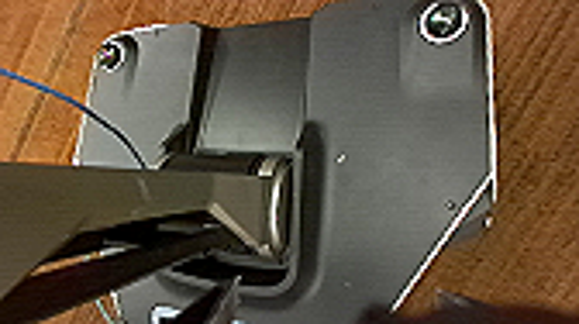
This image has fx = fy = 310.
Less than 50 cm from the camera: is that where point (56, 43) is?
nope
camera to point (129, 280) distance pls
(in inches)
Measured from the camera, point (129, 280) is 7.8 in away.
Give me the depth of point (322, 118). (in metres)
Looking through the camera, point (322, 118) is about 0.425 m away.
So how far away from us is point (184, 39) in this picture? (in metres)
In this image, the depth of point (184, 39) is roughly 0.517 m.
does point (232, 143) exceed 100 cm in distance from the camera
nope
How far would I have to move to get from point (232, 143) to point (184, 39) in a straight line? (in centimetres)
Point (232, 143) and point (184, 39) sit about 19.6 cm from each other.
